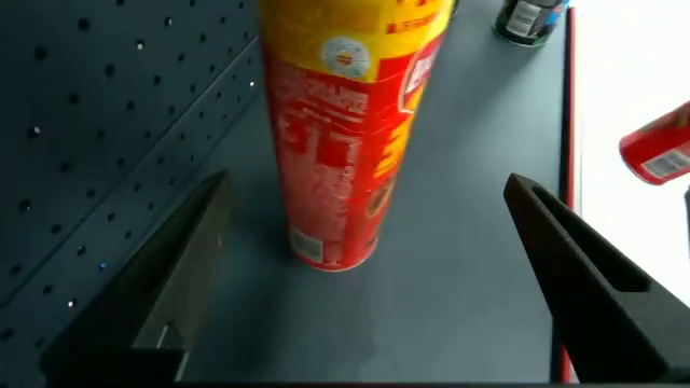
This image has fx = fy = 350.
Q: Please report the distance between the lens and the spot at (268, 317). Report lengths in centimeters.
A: 23.1
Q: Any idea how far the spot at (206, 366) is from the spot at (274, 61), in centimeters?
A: 18.7
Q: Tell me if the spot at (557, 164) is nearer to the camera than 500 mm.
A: Yes
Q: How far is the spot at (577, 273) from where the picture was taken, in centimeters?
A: 8.5
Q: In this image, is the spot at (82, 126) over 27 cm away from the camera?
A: No
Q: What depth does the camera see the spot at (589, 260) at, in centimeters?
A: 8.4
